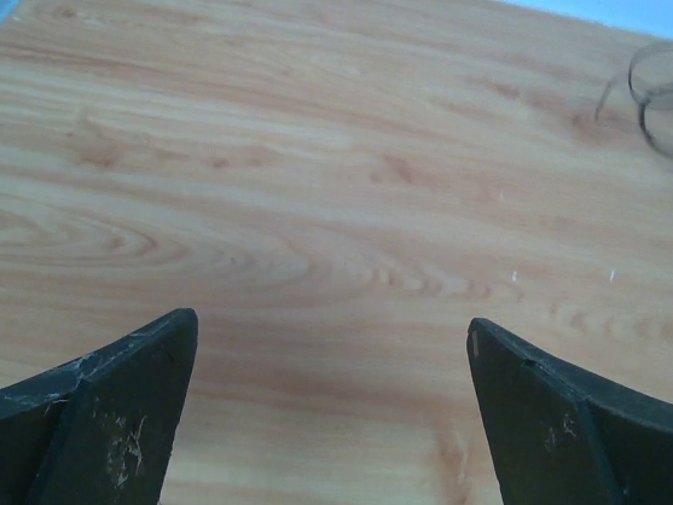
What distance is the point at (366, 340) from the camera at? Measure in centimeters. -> Depth: 24.0cm.
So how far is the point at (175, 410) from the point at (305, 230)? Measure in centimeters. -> It's about 15.4cm.
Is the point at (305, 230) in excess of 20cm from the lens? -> yes
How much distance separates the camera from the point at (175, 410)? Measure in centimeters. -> It's about 13.1cm away.
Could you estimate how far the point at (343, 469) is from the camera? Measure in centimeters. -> It's 20.4cm away.
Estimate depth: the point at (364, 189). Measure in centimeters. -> Estimated at 29.5cm.
